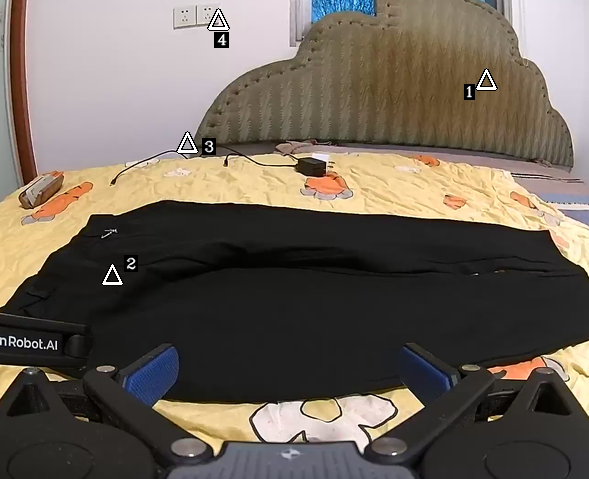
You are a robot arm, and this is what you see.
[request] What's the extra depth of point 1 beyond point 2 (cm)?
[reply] 94.0 cm.
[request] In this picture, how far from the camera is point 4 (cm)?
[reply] That's 109.4 cm.
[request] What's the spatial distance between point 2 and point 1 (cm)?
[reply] 168.2 cm
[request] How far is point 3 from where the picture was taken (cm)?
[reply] Looks like 127.4 cm.
